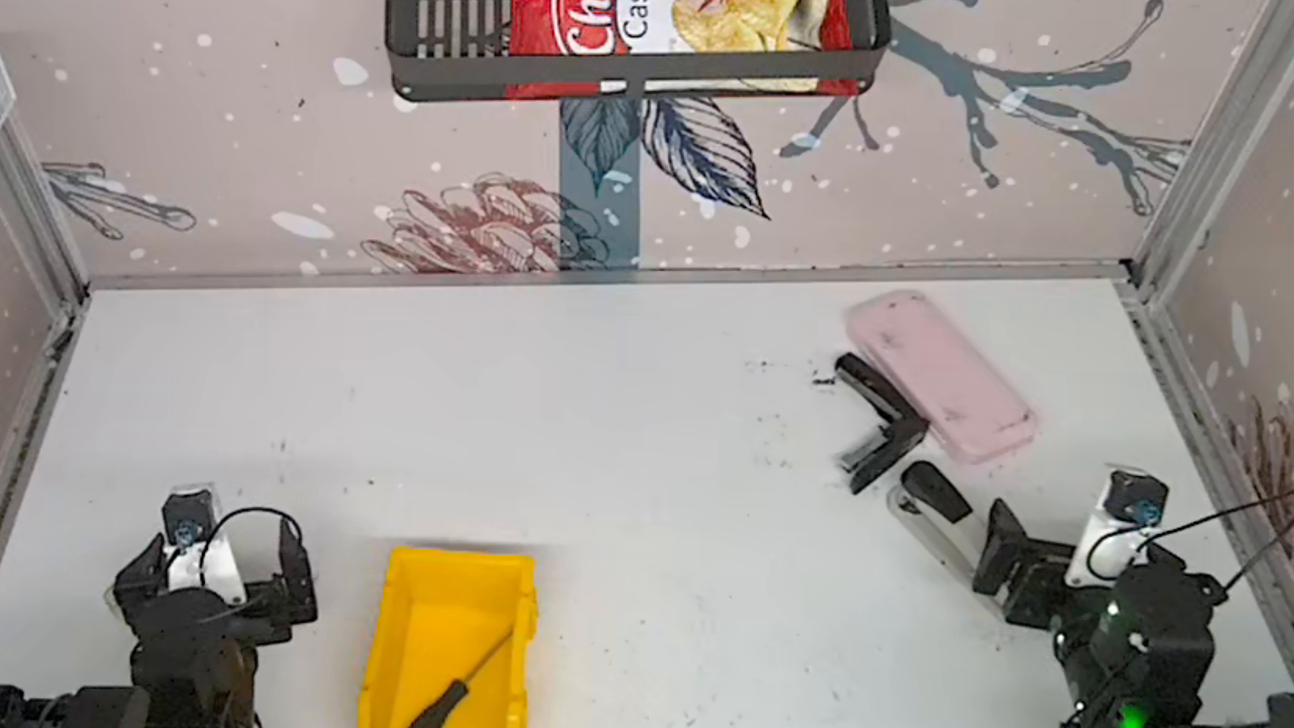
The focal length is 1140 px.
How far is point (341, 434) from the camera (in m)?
1.094
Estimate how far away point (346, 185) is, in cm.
119.3
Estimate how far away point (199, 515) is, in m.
0.782
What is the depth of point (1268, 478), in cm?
109.5
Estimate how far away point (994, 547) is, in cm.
85.4
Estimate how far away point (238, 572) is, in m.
0.820
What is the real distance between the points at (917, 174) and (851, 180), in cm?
7.0
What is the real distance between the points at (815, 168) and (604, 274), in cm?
25.7
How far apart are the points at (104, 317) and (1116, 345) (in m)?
1.080
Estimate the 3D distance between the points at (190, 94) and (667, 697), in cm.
71.8
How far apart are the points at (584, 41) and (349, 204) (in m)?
0.403
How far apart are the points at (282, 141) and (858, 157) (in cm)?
58.8
